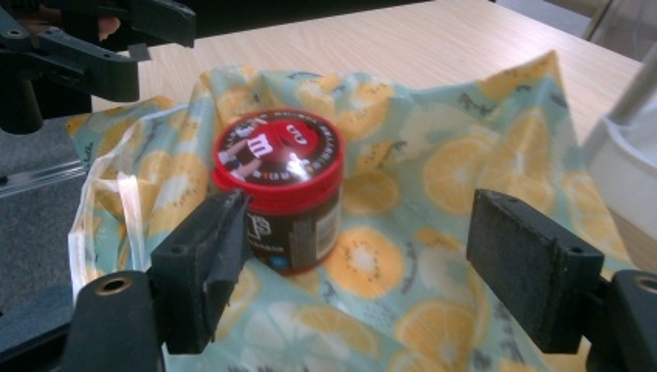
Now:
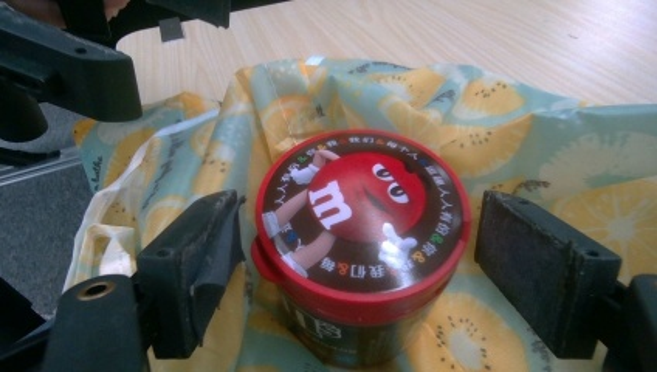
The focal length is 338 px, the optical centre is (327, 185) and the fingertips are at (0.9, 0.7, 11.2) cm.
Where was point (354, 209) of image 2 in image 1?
[274, 147]
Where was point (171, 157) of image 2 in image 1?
[154, 130]
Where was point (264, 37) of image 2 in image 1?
[220, 59]
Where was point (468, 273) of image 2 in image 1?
[368, 214]
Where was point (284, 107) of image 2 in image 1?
[232, 96]
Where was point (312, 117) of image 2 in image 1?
[251, 102]
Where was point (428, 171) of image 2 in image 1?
[321, 129]
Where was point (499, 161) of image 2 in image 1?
[373, 128]
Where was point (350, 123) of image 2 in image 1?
[277, 105]
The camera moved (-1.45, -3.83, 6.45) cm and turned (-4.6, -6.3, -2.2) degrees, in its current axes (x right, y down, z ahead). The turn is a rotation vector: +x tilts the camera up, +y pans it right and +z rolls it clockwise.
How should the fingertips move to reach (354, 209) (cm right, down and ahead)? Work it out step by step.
Same point in image 1: (274, 147)
Lens distortion: small
Without the rotation = (274, 147) rotated by (4.6, 6.3, 2.2) degrees = (313, 118)
Disparity in y = 118 − 209 = -91 px
Pixels from centre = 118 − 185 = -67 px
Depth = (focal length × move down − pixels from centre × move ahead) ÷ disparity = (338 × (-3.83) − (-67) × 6.45) ÷ (-91) = (-1294.54 − (-432.15)) ÷ (-91) = -862.39 ÷ (-91) = 9.5 cm
Right of the camera = (x − centre x) × depth ÷ focal length = (354 − 327) × 9.5 ÷ 338 = 0.8 cm
Down from the camera = (y − centre y) × depth ÷ focal length = (209 − 185) × 9.5 ÷ 338 = 0.7 cm
From the fingertips = (right, down, depth) − fingertips = (0.8, 0.7, 9.5) − (0.9, 0.7, 11.2) = (-0.1, 0.0, -1.7) cm
Between the fingers? yes
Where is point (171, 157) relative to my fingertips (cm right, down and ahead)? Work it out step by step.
Same point in image 1: (154, 130)
Lens distortion: small
Without the rotation = (154, 130) rotated by (4.6, 6.3, 2.2) degrees = (199, 99)
Disparity in y = 99 − 157 = -58 px
Pixels from centre = 99 − 185 = -86 px
Depth = (focal length × move down − pixels from centre × move ahead) ÷ disparity = (338 × (-3.83) − (-86) × 6.45) ÷ (-58) = (-1294.54 − (-554.7)) ÷ (-58) = -739.84 ÷ (-58) = 12.8 cm
Right of the camera = (x − centre x) × depth ÷ focal length = (171 − 327) × 12.8 ÷ 338 = -5.9 cm
Down from the camera = (y − centre y) × depth ÷ focal length = (157 − 185) × 12.8 ÷ 338 = -1.1 cm
From the fingertips = (right, down, depth) − fingertips = (-5.9, -1.1, 12.8) − (0.9, 0.7, 11.2) = (-6.8, -1.8, 1.6) cm
Between the fingers? no
